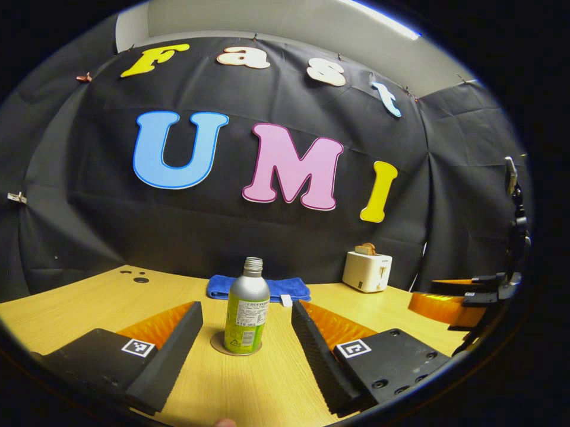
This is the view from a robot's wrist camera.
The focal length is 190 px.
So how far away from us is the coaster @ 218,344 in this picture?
10 in

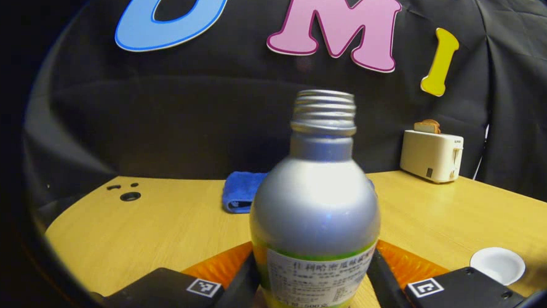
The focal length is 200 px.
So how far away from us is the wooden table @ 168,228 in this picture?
10 in

